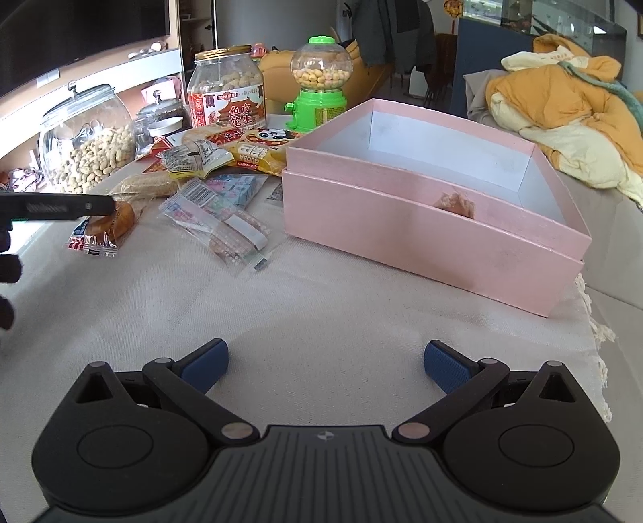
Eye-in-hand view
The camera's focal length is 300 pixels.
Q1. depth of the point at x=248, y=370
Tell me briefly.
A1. 143 mm, roughly.

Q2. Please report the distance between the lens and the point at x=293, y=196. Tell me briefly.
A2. I'd estimate 193 mm.

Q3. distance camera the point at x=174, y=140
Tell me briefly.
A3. 300 mm or so.

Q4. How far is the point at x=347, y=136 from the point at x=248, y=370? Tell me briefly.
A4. The distance is about 221 mm.

